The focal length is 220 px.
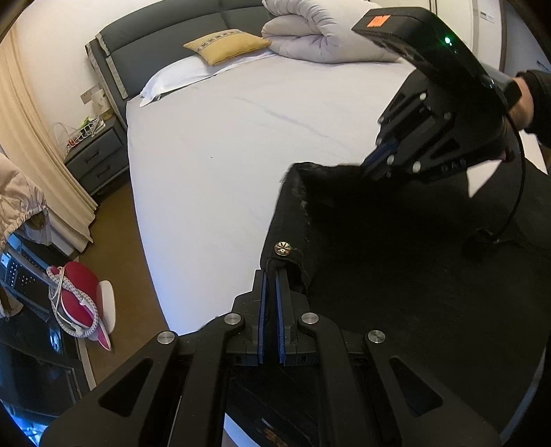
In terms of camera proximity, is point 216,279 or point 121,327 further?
point 121,327

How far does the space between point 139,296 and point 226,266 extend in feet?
2.699

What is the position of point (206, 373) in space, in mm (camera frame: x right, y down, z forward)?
(-20, 43, 48)

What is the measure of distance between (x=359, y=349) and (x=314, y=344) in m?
0.018

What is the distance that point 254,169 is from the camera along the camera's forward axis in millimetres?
338

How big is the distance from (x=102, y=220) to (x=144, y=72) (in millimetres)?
1052

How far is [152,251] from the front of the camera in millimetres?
272

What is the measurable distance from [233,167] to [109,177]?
4.489 feet

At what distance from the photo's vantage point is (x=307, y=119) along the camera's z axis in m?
0.418

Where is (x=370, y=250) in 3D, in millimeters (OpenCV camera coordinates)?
(96, 27, 201)

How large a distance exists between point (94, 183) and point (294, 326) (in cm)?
165.0

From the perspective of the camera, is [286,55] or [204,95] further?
[286,55]

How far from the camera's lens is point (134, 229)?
100.9 centimetres

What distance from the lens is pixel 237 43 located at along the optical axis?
34.57 inches

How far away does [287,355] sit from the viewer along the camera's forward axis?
0.063m

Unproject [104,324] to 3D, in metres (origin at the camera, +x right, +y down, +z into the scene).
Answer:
(-0.785, 0.469, 0.668)

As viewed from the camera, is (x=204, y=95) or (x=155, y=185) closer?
(x=155, y=185)

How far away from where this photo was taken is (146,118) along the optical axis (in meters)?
0.664

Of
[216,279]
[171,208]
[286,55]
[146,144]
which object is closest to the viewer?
[216,279]

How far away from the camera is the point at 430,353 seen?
116 mm

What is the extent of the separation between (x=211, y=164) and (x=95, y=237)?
1.248 metres

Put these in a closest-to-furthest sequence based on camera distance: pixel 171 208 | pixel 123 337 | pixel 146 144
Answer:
pixel 171 208 → pixel 146 144 → pixel 123 337

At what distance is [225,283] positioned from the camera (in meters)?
0.228
